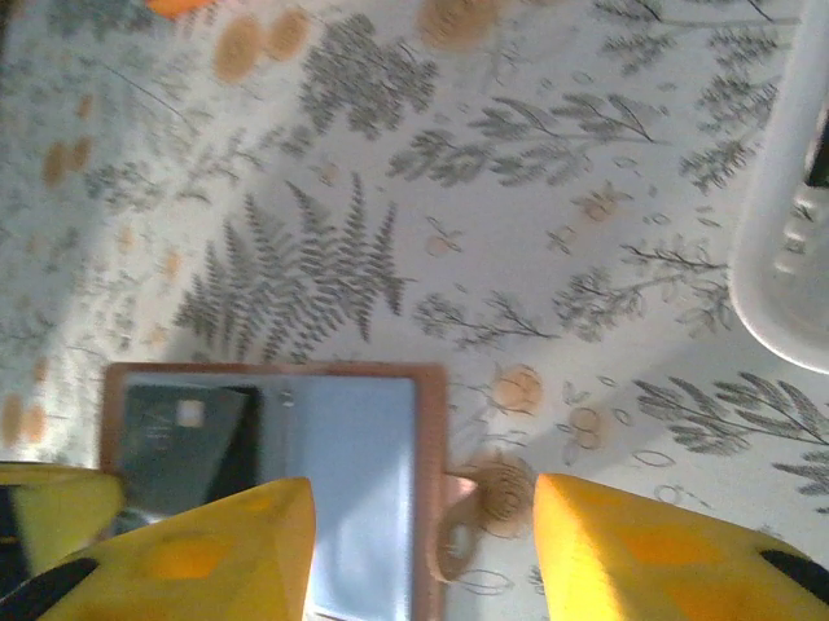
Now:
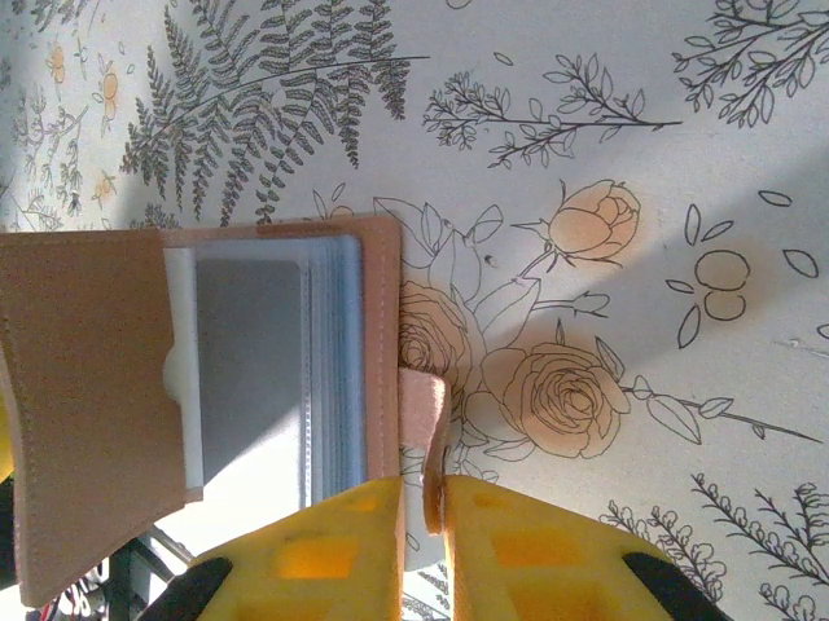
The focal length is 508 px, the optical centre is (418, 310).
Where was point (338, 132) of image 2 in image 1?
[356, 318]
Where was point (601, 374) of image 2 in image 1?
[524, 481]
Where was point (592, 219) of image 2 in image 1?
[515, 387]
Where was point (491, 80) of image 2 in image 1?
[454, 299]
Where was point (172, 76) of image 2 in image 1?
[227, 264]
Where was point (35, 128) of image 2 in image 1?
[95, 284]
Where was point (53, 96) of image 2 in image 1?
[117, 262]
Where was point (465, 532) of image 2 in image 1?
on the gripper
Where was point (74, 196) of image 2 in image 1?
[125, 339]
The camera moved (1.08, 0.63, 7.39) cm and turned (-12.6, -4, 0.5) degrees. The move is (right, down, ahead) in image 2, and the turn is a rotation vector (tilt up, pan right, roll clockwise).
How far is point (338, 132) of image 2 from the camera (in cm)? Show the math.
Match in image 1: (356, 318)
Lens distortion: small
Without the rotation = (356, 318) rotated by (12.6, 4, -0.5) degrees = (391, 205)
Parallax in y = 205 - 132 = 73 px
Pixels from centre = 205 - 310 = -105 px
Depth = (focal length · move down - pixels from centre · move ahead) / parallax = (508 · 0.63 - (-105) · 7.39) / 73 = (320.04 - (-775.95)) / 73 = 1095.99 / 73 = 15.0 cm
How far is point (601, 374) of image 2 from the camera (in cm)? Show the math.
Match in image 1: (524, 481)
Lens distortion: small
Without the rotation = (524, 481) rotated by (12.6, 4, -0.5) degrees = (557, 364)
Parallax in x = 557 - 601 = -44 px
Pixels from centre = 557 - 418 = 139 px
Depth = (focal length · move right - pixels from centre · move ahead) / parallax = (508 · 1.08 - 139 · 7.39) / (-44) = (548.64 - 1027.21) / (-44) = -478.57 / (-44) = 10.9 cm
